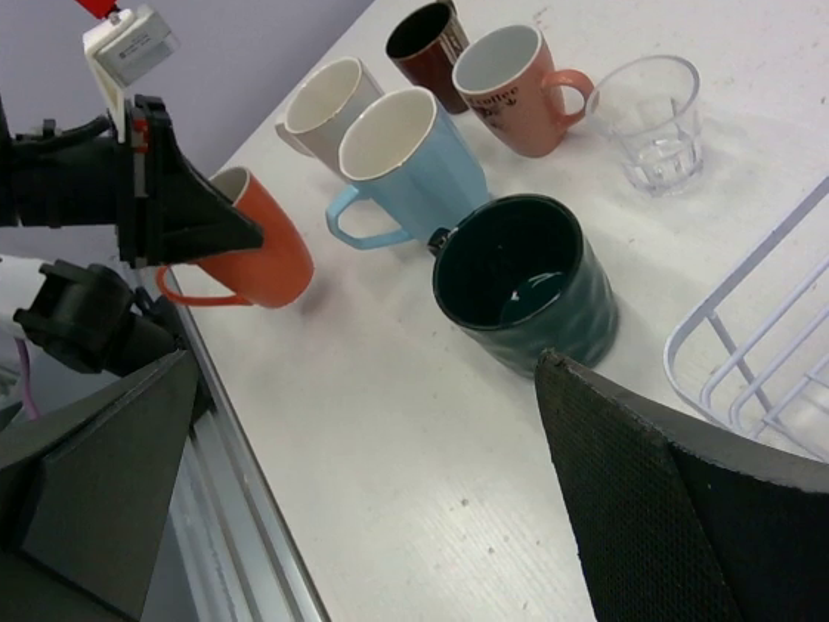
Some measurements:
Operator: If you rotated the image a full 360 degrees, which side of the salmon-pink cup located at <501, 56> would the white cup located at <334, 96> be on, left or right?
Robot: Left.
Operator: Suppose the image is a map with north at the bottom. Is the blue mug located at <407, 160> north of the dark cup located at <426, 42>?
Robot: Yes.
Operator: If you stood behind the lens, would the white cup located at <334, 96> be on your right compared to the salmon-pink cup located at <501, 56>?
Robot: No.
